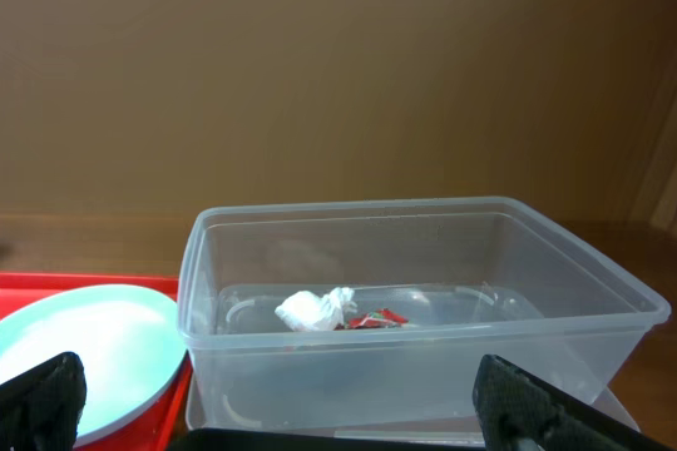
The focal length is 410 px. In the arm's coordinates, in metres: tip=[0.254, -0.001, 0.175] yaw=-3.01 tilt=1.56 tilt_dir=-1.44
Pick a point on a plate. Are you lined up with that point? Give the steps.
Plate: pixel (109, 323)
Going straight down, the gripper lands: below the image
Error right in the image ≈ -0.161 m
Error up in the image ≈ 0.238 m
Image right, in the arm's axes = (cos(yaw), sin(yaw)) = (cos(-3.01), sin(-3.01)) = (-0.991, -0.131)
Image up, in the arm's axes = (-sin(yaw), cos(yaw)) = (0.131, -0.991)
Move = error right * image right + error up * image up = -0.161 * (-0.991, -0.131) + 0.238 * (0.131, -0.991) = (0.191, -0.215) m
Target = tip + move = (0.254, -0.001) + (0.191, -0.215) = (0.445, -0.216) m
Length of the move = sqrt(0.191^2 + (-0.215)^2) = 0.288 m
Lined up (within 0.02 m)? 0.288 >= 0.02, so no
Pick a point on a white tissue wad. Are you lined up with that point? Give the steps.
White tissue wad: pixel (312, 313)
Going straight down, the gripper lands: below the image
Error right in the image ≈ 0.030 m
Error up in the image ≈ 0.223 m
Image right, in the arm's axes = (cos(yaw), sin(yaw)) = (cos(-3.01), sin(-3.01)) = (-0.991, -0.131)
Image up, in the arm's axes = (-sin(yaw), cos(yaw)) = (0.131, -0.991)
Move = error right * image right + error up * image up = 0.030 * (-0.991, -0.131) + 0.223 * (0.131, -0.991) = (-0.001, -0.225) m
Target = tip + move = (0.254, -0.001) + (-0.001, -0.225) = (0.253, -0.226) m
Length of the move = sqrt((-0.001)^2 + (-0.225)^2) = 0.225 m
Lined up (within 0.02 m)? 0.225 >= 0.02, so no
